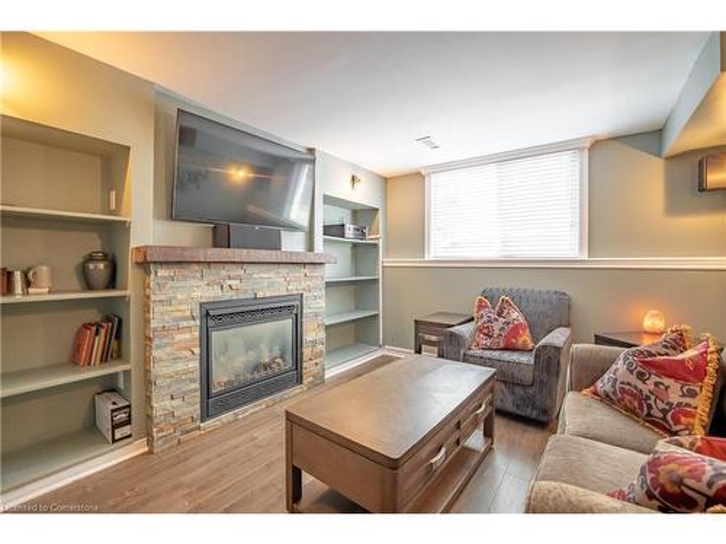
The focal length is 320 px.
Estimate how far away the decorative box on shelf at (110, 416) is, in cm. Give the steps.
Edges: (112, 389), (112, 443)
Actual size ≈ 31.3 cm
Size in pixels = 443 - 389 = 54 px
Distance from the camera = focal length · actual size / size in pixels = 320 · 31.3 / 54 = 185.5 cm
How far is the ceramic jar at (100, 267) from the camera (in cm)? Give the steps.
Edges: (98, 250), (98, 290)
Actual size ≈ 23.3 cm
Size in pixels = 290 - 250 = 40 px
Distance from the camera = focal length · actual size / size in pixels = 320 · 23.3 / 40 = 186.4 cm
